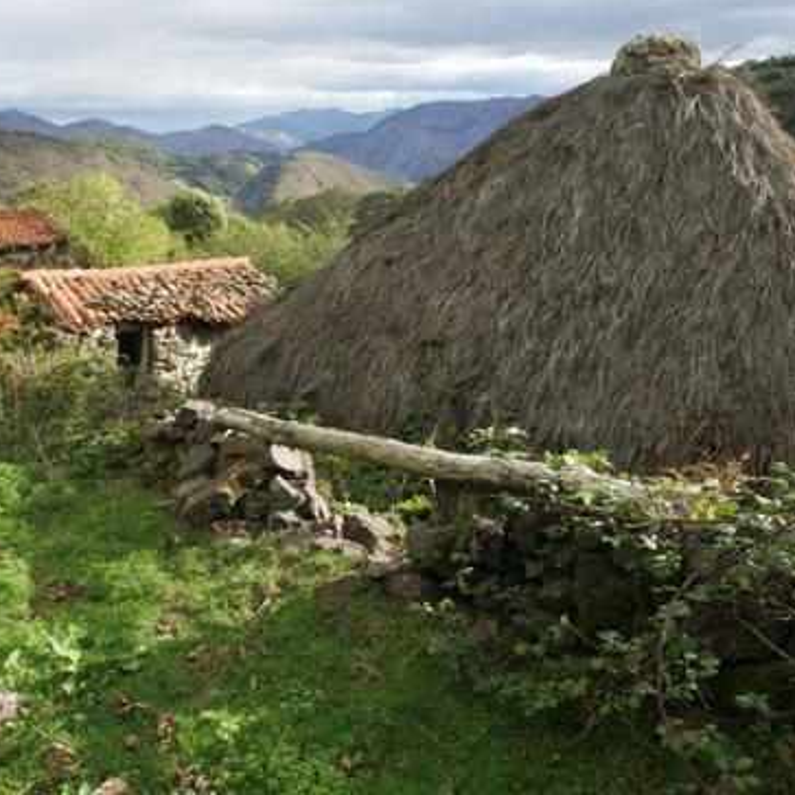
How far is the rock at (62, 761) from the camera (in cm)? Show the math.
Opposite edges: (43, 761), (81, 761)
Physical size ≈ 19.5 cm
Size in pixels = 81 - 43 = 38 px
Focal length ≈ 870 px
Distance = focal length · physical size / size in pixels = 870 · 19.5 / 38 = 446.4 cm
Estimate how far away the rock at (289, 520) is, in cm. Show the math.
Opposite edges: (267, 520), (306, 520)
Physical size ≈ 32.0 cm
Size in pixels = 306 - 267 = 39 px
Distance = focal length · physical size / size in pixels = 870 · 32.0 / 39 = 713.8 cm
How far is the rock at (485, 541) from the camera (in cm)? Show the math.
Opposite edges: (488, 518), (488, 564)
Physical size ≈ 27.8 cm
Size in pixels = 564 - 518 = 46 px
Distance = focal length · physical size / size in pixels = 870 · 27.8 / 46 = 525.8 cm
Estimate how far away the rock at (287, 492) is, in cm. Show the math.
Opposite edges: (270, 478), (300, 507)
Physical size ≈ 34.3 cm
Size in pixels = √((300 - 270)² + (507 - 478)²) = 42 px
Distance = focal length · physical size / size in pixels = 870 · 34.3 / 42 = 710.5 cm
